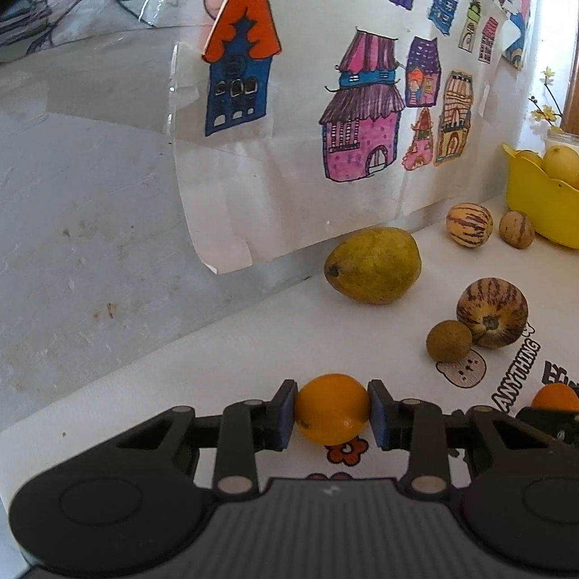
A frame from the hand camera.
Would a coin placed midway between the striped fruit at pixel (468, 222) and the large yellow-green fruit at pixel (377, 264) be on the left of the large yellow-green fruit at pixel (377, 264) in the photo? no
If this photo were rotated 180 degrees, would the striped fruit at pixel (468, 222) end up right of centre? no
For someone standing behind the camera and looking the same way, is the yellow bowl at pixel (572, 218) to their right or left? right
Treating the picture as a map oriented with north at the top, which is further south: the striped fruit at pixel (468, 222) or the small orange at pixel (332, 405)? the small orange
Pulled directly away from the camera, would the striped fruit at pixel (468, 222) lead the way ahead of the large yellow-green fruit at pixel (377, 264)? yes
